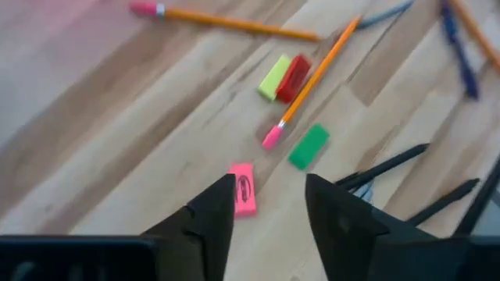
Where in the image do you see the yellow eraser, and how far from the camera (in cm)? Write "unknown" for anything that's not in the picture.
<274, 76>, 26.0 cm
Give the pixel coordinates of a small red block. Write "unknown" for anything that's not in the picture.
<294, 76>
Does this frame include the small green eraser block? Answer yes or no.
Yes.
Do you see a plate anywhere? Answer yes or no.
No.
